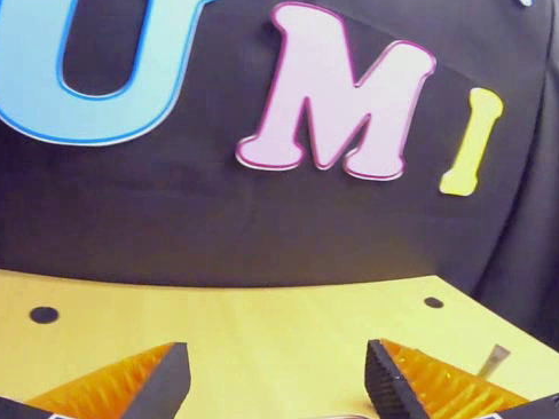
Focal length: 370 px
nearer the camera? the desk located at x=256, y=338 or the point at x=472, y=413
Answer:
point at x=472, y=413
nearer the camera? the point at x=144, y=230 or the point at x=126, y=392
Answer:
point at x=126, y=392
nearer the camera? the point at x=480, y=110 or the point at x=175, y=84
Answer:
point at x=175, y=84
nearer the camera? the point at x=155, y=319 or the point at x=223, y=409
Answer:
point at x=223, y=409
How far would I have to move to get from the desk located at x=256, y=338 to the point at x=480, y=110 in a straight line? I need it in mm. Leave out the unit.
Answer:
759
